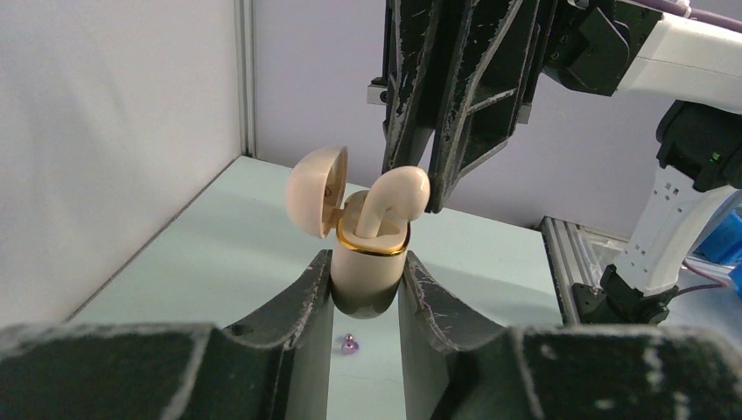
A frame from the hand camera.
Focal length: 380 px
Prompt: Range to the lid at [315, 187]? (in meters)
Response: 0.106

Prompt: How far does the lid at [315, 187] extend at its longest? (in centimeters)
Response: 2.7

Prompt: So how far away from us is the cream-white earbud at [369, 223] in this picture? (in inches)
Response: 4.3

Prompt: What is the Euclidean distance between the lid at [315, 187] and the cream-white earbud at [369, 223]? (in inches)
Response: 0.7

